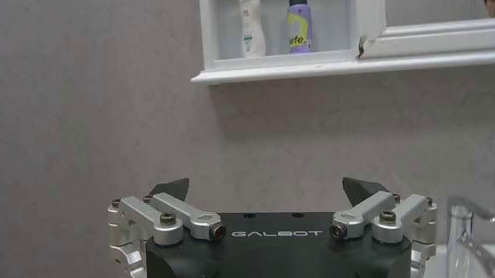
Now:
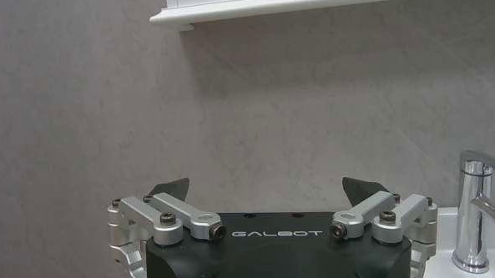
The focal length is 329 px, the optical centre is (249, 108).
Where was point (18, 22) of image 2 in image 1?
[69, 71]
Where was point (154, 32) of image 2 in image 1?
[187, 84]
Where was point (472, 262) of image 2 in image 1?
out of view
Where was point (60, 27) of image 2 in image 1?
[105, 77]
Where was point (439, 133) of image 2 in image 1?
[430, 179]
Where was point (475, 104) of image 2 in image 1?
[460, 156]
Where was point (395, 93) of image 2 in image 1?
[392, 143]
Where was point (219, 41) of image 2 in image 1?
[242, 94]
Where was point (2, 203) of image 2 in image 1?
[37, 230]
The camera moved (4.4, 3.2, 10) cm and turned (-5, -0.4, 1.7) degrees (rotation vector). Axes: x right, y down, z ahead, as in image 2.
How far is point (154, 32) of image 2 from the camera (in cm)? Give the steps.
Match in image 1: (187, 84)
Lens distortion: small
With the camera's turn undone = (187, 84) rotated by (5, 0.4, -1.7) degrees = (188, 57)
Parallax in x = 188 − 154 = 34 px
Pixels from centre = 188 − 249 = -61 px
Depth = (focal length × move right − pixels from centre × move ahead) / parallax = (329 × 4.4 − (-61) × 10) / 34 = (1447.6 − (-610)) / 34 = 2057.6 / 34 = 60.5 cm
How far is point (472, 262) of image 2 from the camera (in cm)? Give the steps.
Match in image 1: out of view, so can't triangulate
Depth by eye ≈ 51.9 cm
